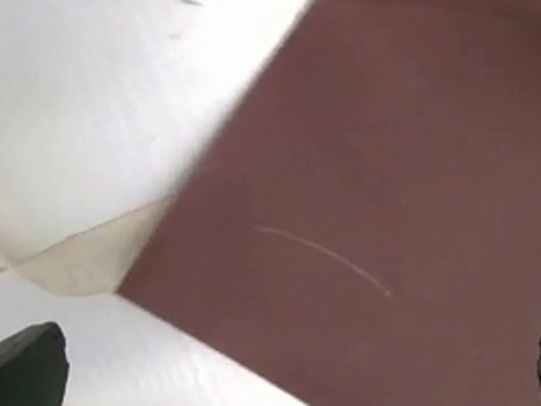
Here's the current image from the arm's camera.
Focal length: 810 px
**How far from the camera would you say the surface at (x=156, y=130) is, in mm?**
I'd say 291 mm.

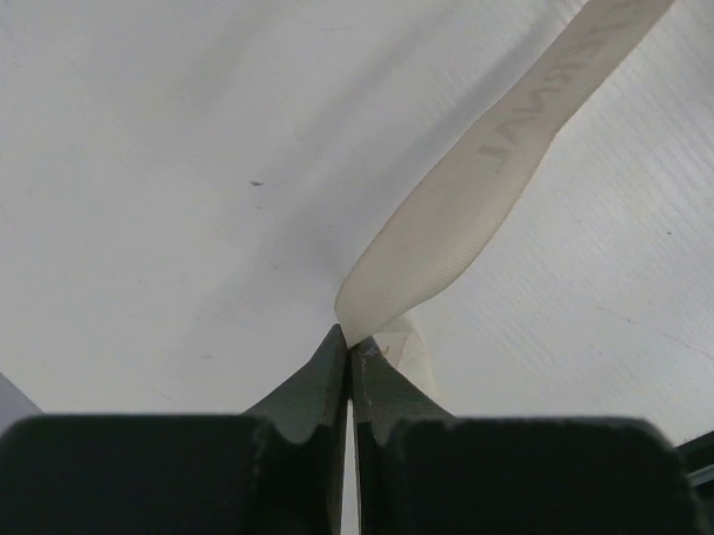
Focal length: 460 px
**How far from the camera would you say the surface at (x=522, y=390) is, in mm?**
I'd say 266 mm.

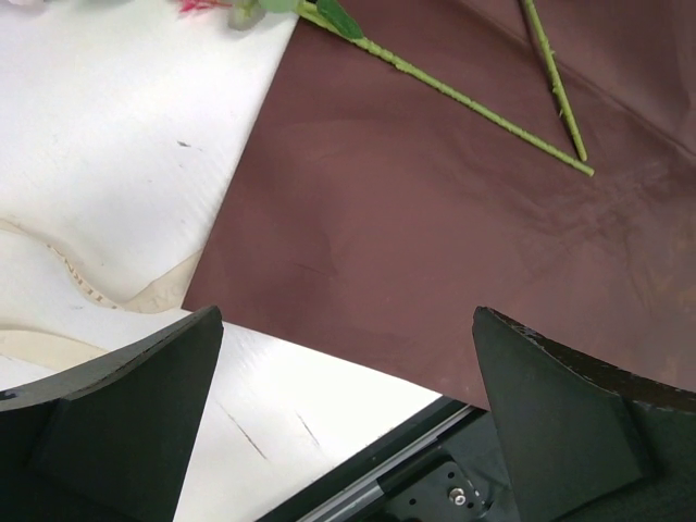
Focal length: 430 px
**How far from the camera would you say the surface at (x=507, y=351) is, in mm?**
I'd say 117 mm.

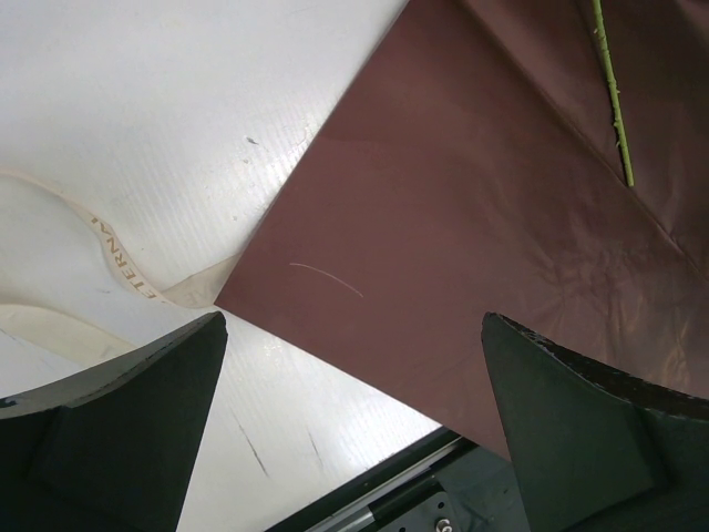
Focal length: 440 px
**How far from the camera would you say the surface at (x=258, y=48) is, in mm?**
I'd say 264 mm.

